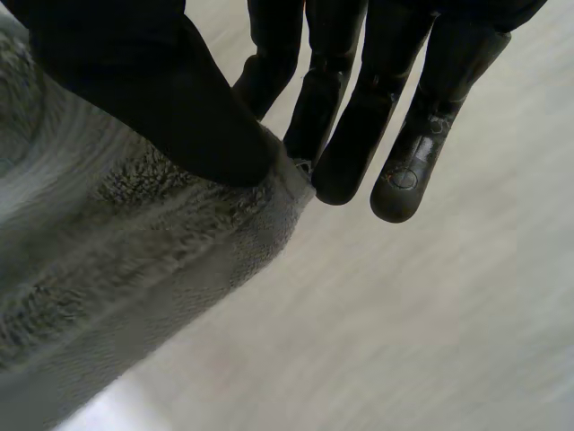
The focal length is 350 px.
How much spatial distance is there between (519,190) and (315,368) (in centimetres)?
40.4

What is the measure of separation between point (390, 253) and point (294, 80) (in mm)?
305

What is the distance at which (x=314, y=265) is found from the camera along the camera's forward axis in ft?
1.771

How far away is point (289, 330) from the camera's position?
1.771 feet

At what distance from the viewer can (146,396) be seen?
1.809 ft

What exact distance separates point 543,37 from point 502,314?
41.3 cm

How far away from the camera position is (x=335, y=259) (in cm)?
53.8

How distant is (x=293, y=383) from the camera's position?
53.7 cm

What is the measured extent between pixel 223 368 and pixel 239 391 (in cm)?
4.3

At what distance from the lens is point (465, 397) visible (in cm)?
51.7

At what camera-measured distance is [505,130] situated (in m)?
0.520

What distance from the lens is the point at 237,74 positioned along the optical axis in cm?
56.1

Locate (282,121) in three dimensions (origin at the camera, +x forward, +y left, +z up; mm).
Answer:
(552, 1, 142)

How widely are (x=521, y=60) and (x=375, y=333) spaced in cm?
46.1

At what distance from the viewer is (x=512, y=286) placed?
516 mm

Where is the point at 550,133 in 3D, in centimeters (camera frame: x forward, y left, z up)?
(51.4, -39.2, 11.6)

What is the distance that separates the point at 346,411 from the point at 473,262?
0.293 meters

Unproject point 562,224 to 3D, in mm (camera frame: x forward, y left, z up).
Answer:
(511, -407, -17)
